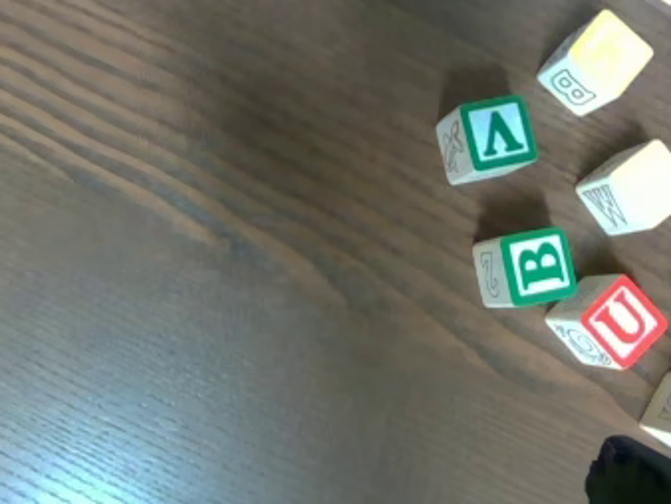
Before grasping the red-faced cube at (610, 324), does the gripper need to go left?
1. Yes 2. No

2.

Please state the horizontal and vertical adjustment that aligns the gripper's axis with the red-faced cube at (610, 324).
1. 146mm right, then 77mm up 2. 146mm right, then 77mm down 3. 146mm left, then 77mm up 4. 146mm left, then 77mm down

2.

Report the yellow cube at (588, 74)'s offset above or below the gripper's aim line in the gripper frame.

16mm up.

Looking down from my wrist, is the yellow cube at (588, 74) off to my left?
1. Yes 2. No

2.

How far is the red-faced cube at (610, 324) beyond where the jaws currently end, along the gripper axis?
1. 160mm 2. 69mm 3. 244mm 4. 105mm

1.

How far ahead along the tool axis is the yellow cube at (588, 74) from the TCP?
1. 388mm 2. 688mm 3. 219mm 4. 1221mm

3.

